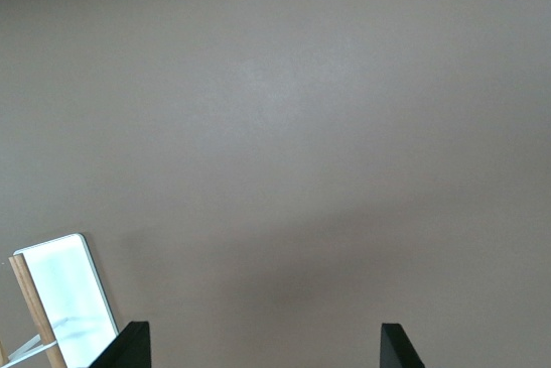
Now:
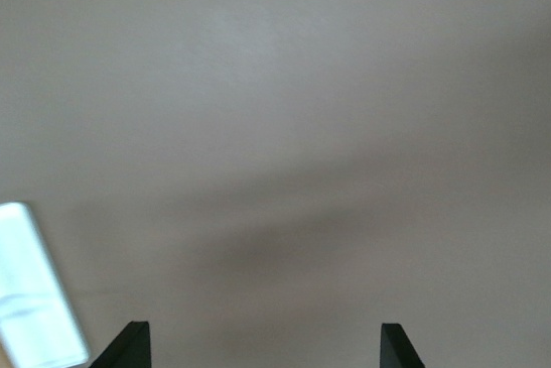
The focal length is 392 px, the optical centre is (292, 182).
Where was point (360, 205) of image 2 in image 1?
[381, 231]
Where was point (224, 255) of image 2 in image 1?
[255, 281]
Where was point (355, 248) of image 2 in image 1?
[378, 273]
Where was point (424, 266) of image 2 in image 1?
[448, 291]
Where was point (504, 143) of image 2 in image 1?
[518, 170]
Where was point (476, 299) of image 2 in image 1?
[504, 325]
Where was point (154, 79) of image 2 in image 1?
[194, 123]
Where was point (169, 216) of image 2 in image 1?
[206, 244]
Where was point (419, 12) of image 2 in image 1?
[426, 55]
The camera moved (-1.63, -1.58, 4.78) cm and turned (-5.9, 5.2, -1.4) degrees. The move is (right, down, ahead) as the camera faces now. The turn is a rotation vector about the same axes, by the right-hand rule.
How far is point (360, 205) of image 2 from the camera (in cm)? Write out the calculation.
In image 1: (381, 231)
Lens distortion: small
With the camera's turn undone = (381, 231) rotated by (5.9, -5.2, 1.4) degrees = (343, 192)
Parallax in x = 343 - 360 = -17 px
Pixels from centre = 343 - 292 = 51 px
Depth = (focal length · move right - pixels from centre · move ahead) / parallax = (392 · (-1.63) - 51 · 4.78) / (-17) = (-638.96 - 243.78) / (-17) = -882.74 / (-17) = 51.9 cm
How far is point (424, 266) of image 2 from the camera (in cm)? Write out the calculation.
In image 1: (448, 291)
Lens distortion: small
With the camera's turn undone = (448, 291) rotated by (5.9, -5.2, 1.4) degrees = (403, 249)
Parallax in x = 403 - 424 = -21 px
Pixels from centre = 403 - 292 = 111 px
Depth = (focal length · move right - pixels from centre · move ahead) / parallax = (392 · (-1.63) - 111 · 4.78) / (-21) = (-638.96 - 530.58) / (-21) = -1169.54 / (-21) = 55.7 cm
